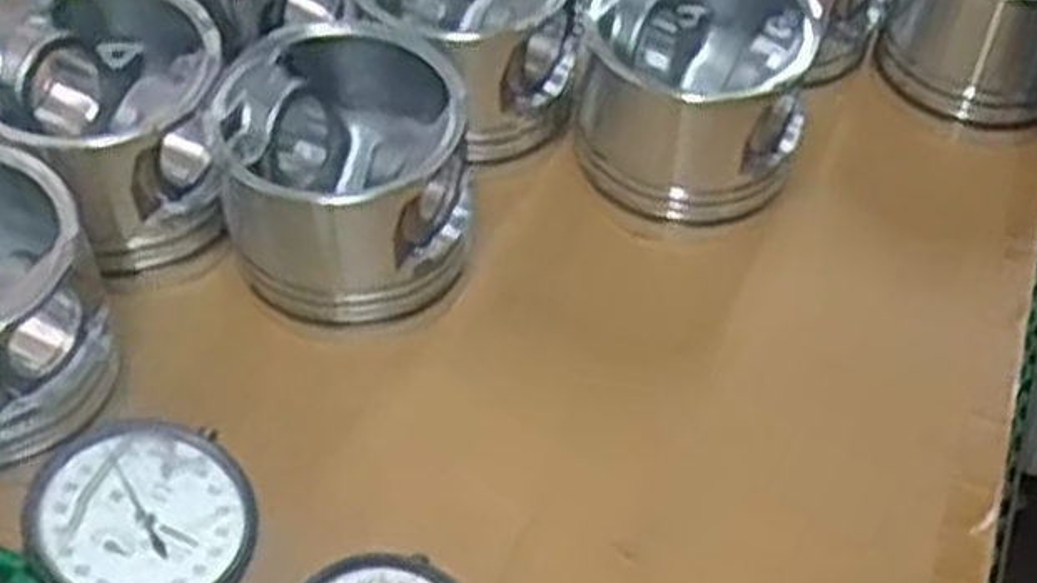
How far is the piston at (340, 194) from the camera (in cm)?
63.2
